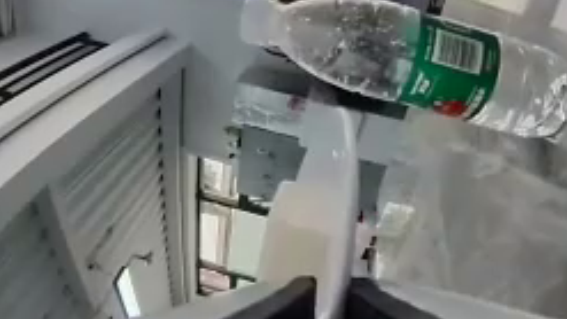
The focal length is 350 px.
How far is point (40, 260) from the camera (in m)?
2.198
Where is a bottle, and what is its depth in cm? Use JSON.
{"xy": [373, 47], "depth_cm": 20.9}
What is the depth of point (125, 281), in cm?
295.5
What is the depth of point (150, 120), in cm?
361.9
